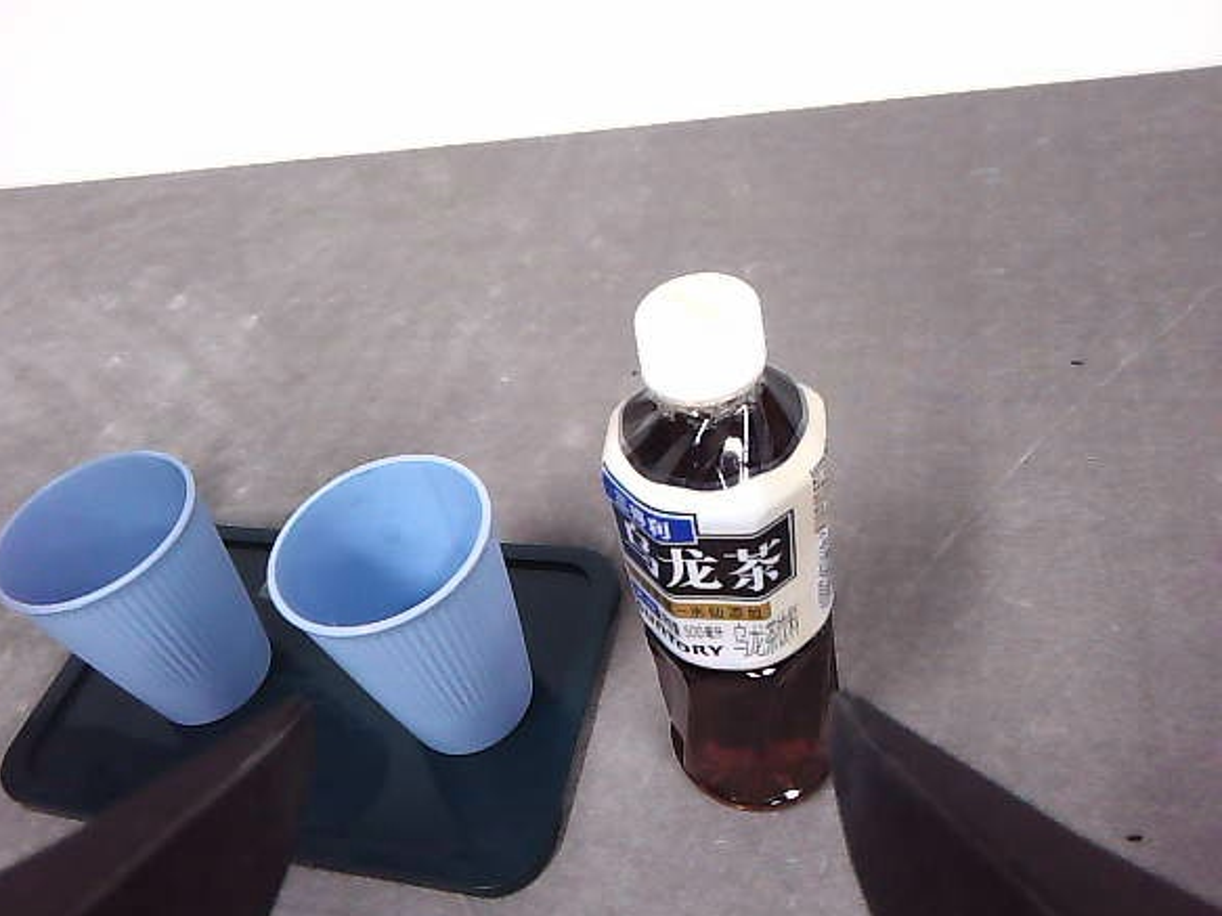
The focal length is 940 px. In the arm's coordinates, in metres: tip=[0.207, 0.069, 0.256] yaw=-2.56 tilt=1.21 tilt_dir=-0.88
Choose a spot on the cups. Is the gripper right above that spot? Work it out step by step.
Cups: at (122, 590)
Going straight down, the gripper lands: below the picture
Offset right in the picture ≈ -0.199 m
Offset up in the picture ≈ 0.162 m
Picture right, in the arm's axes = (cos(yaw), sin(yaw)) = (cos(-2.56), sin(-2.56)) = (-0.836, -0.549)
Picture up, in the arm's axes = (-sin(yaw), cos(yaw)) = (0.549, -0.836)
Move = offset right × picture right + offset up × picture up = -0.199 × (-0.836, -0.549) + 0.162 × (0.549, -0.836) = (0.255, -0.026) m
New position = tip + move = (0.207, 0.069) + (0.255, -0.026) = (0.462, 0.043) m
Distance to move = √(0.255² + (-0.026)²) = 0.256 m
Lined up (within 0.02 m)? 0.256 ≥ 0.02, so no
